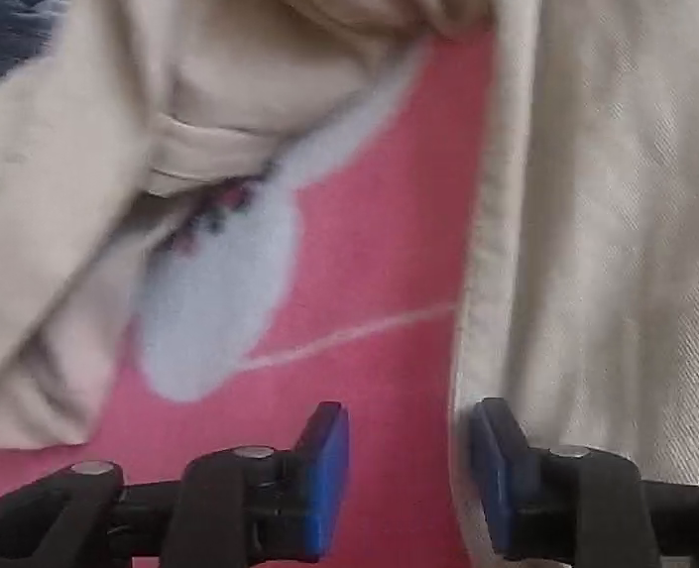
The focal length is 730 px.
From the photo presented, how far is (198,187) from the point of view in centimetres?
28.2

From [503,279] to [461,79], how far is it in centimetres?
8.6

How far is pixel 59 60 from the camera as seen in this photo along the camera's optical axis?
253 millimetres

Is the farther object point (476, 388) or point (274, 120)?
point (274, 120)

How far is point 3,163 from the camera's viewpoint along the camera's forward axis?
258 millimetres

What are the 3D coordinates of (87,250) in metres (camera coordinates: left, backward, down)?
(0.096, -0.262, -0.012)

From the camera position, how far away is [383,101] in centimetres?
24.5

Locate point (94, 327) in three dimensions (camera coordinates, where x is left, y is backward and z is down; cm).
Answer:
(10.3, -28.8, 1.8)

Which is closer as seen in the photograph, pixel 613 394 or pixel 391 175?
pixel 613 394

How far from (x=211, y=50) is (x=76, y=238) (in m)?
0.085

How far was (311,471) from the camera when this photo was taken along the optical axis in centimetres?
10.1

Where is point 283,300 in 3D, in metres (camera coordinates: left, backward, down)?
(0.022, -0.241, 0.006)

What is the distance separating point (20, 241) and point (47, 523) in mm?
197

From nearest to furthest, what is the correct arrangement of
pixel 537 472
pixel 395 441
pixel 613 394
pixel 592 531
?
1. pixel 592 531
2. pixel 537 472
3. pixel 613 394
4. pixel 395 441

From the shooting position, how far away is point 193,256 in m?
0.288

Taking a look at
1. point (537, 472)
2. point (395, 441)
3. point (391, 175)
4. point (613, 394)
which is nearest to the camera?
point (537, 472)

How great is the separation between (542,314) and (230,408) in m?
0.120

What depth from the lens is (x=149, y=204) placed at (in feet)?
0.968

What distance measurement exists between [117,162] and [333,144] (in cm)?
8.0

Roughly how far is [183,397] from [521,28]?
16.7cm

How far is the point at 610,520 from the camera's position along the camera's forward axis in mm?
78

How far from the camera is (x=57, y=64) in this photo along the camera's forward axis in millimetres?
253

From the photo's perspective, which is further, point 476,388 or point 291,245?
point 291,245
